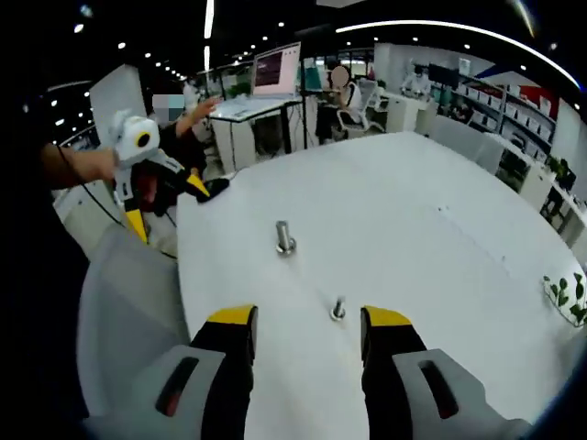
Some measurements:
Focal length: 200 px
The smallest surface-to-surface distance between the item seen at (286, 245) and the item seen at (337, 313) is 0.123 meters.
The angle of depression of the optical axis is 41 deg.
